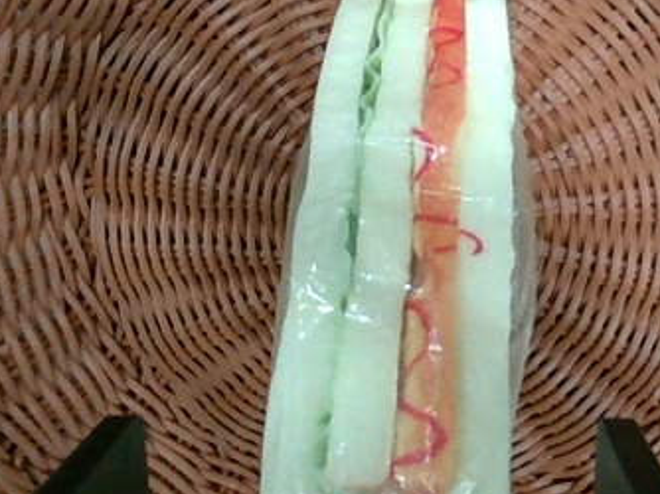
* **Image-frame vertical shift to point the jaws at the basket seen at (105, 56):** up
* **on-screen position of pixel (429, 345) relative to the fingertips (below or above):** above
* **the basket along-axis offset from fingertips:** 10 cm
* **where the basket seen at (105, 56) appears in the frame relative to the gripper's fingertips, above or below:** above
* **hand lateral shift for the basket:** left: 9 cm
